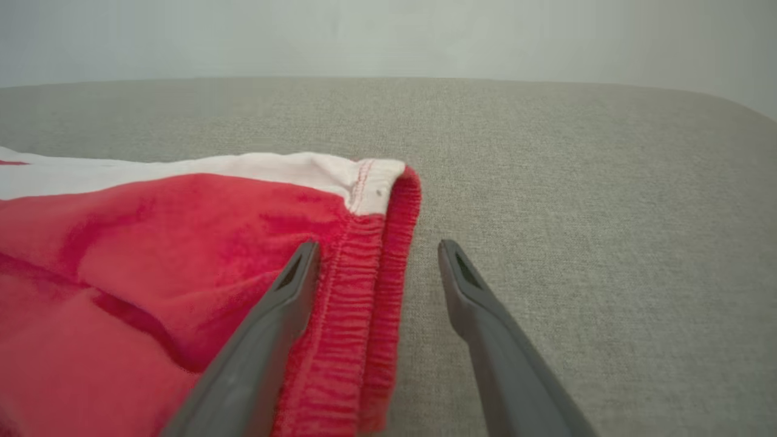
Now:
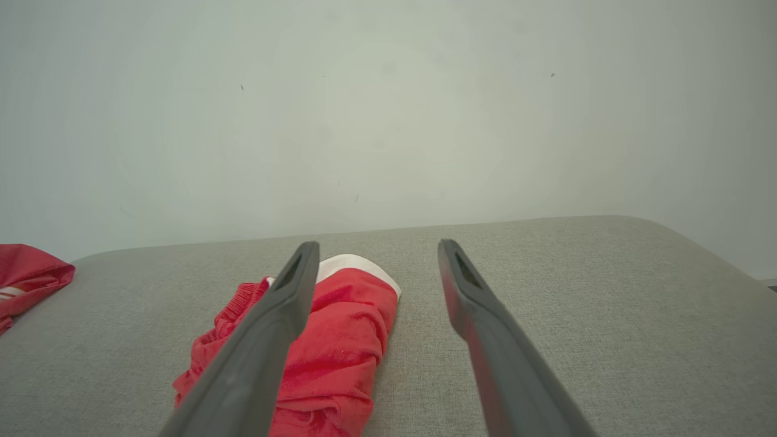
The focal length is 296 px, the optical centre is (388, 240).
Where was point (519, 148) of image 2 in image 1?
out of view
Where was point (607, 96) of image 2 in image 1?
out of view
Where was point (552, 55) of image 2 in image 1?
out of view
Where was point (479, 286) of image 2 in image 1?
on the gripper
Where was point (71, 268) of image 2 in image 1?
out of view
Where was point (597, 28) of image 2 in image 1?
out of view
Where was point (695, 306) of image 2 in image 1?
out of view
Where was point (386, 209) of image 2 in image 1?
[376, 50]
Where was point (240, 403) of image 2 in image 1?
on the gripper
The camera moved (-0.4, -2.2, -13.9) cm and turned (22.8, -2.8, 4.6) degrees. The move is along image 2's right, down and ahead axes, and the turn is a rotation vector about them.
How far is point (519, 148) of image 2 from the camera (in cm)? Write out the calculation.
Match in image 1: out of view, so can't triangulate
Estimated depth: about 56.9 cm
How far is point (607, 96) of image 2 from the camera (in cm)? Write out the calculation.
Match in image 1: out of view, so can't triangulate
Estimated depth: about 51.6 cm
